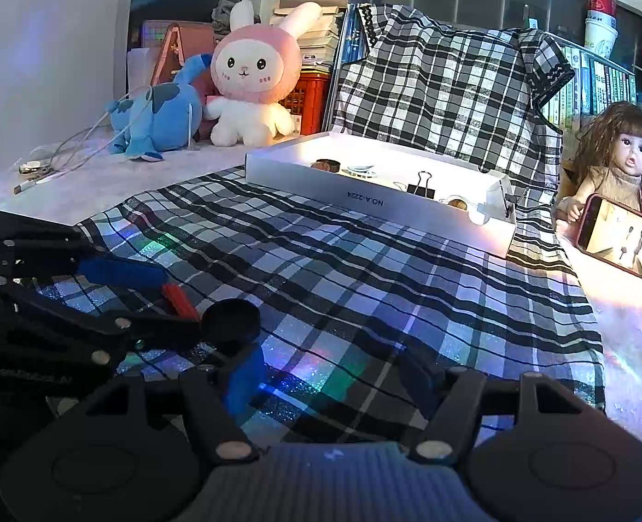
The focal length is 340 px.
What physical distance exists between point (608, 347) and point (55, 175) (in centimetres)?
71.8

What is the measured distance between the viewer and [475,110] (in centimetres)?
47.6

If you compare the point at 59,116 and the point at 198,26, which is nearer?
the point at 59,116

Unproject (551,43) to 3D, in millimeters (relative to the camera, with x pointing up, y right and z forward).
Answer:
(327, 337, 346)

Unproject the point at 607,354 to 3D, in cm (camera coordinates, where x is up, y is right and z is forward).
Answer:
(-6.9, 21.4, 18.3)

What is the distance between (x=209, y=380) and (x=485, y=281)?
23.4 centimetres

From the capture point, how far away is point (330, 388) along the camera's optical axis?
0.16 m

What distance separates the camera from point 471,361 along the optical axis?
181mm

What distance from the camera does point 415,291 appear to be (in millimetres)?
232

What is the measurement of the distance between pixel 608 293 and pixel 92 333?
0.41 meters

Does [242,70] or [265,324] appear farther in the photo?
[242,70]

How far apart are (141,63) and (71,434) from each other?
82.8 centimetres

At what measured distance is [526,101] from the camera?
43.6cm

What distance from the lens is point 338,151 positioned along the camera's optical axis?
540 millimetres

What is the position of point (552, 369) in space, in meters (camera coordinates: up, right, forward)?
(-0.065, 0.139, 0.166)

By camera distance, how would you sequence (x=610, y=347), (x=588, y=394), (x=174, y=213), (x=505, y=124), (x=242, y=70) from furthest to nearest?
(x=242, y=70) → (x=505, y=124) → (x=174, y=213) → (x=610, y=347) → (x=588, y=394)

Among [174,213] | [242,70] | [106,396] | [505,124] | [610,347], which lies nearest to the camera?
[106,396]

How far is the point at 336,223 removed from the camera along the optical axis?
313mm

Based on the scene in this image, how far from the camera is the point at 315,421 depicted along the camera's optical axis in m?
0.14

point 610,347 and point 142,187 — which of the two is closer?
point 610,347

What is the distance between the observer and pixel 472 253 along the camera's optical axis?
295mm

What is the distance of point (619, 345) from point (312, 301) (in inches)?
9.82

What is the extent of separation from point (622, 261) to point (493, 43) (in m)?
0.41
